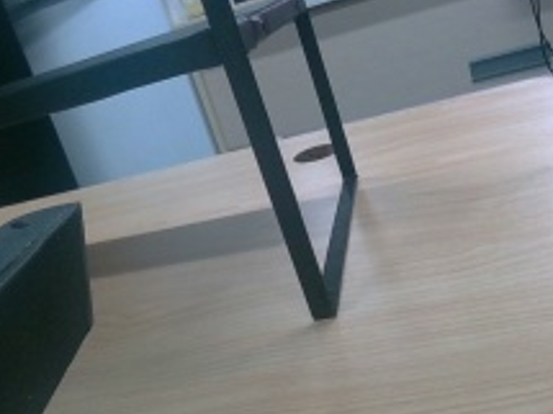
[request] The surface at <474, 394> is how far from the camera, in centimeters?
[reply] 18.0 centimeters
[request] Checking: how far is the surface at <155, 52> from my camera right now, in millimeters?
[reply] 210 millimeters
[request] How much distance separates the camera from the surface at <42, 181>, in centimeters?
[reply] 179.4 centimeters
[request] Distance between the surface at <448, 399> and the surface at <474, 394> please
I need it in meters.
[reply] 0.008 meters
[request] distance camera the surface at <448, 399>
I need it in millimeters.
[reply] 182 millimeters
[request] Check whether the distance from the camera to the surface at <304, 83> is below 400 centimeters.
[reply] yes
